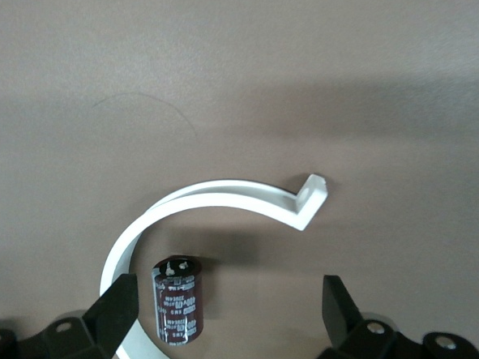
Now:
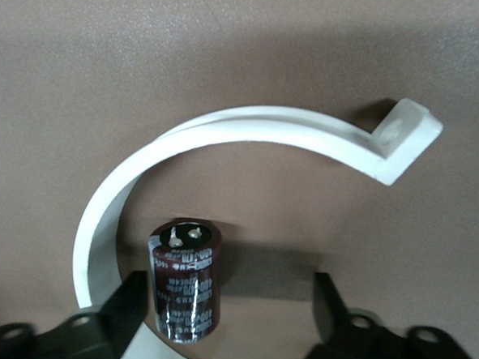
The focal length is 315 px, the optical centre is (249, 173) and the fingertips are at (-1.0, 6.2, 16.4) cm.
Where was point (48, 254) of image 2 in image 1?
[79, 286]
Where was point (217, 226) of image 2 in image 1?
[199, 260]
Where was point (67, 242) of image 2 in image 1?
[94, 276]
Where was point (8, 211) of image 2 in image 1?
[52, 254]
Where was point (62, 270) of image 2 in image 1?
[88, 297]
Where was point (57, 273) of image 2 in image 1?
[85, 300]
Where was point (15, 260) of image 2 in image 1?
[54, 291]
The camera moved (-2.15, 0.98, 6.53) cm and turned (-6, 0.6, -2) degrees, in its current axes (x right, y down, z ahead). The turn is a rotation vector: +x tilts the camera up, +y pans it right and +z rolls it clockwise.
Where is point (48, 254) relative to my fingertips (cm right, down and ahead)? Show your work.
In image 1: (79, 286)
Lens distortion: small
Corrected for the turn = (79, 286) rotated by (6, -0.6, 2) degrees = (77, 245)
Disparity in x = 77 - 48 = 29 px
Pixels from centre = 77 - 249 = -172 px
Depth = (focal length · move right - pixels from centre · move ahead) / disparity = (315 · (-2.15) - (-172) · 6.53) / 29 = (-677.25 - (-1123.16)) / 29 = 445.91 / 29 = 15.4 cm
Right of the camera ≈ -10.0 cm
Down from the camera ≈ 4.0 cm
From the fingertips = (right, down, depth) - fingertips = (-10.0, 4.0, 15.4) - (-1.0, 6.2, 16.4) = (-9.0, -2.2, -1.0) cm
Would closing now pinch that exact spot? no
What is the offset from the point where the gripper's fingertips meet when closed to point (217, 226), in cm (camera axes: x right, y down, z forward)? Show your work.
In image 1: (199, 260)
Lens distortion: small
Corrected for the turn = (199, 260) rotated by (6, -0.6, 2) degrees = (194, 224)
Disparity in x = 194 - 217 = -23 px
Pixels from centre = 194 - 249 = -55 px
Depth = (focal length · move right - pixels from centre · move ahead) / disparity = (315 · (-2.15) - (-55) · 6.53) / (-23) = (-677.25 - (-359.15)) / (-23) = -318.1 / (-23) = 13.8 cm
Right of the camera = (x - centre x) · depth / focal length = (217 - 249) · 13.8 / 315 = -1.4 cm
Down from the camera = (y - centre y) · depth / focal length = (226 - 173) · 13.8 / 315 = 2.3 cm
From the fingertips = (right, down, depth) - fingertips = (-1.4, 2.3, 13.8) - (-1.0, 6.2, 16.4) = (-0.4, -3.9, -2.6) cm
Would closing now pinch that exact spot? no
